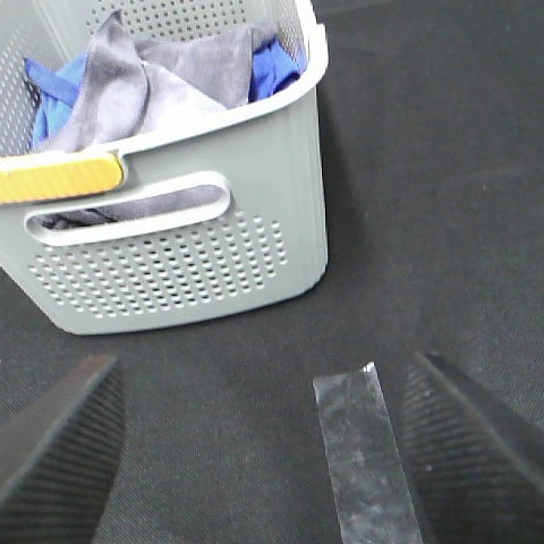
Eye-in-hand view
(1) Along the gripper's pointing direction, how far is the fingertip plane from the towel at (168, 85)? Measure in cm. Round it. Spell it out.
Solution: forty-one centimetres
(2) In the gripper frame, how far must I translate up or down so I'm aligned with the towel at (168, 85)? Measure in cm. Round it. Spell it out.
Solution: up three centimetres
(3) Tell me the sideways distance I'd have to cover to line up with the towel at (168, 85). Measure in cm. Round it. Spell it out.
Solution: left eight centimetres
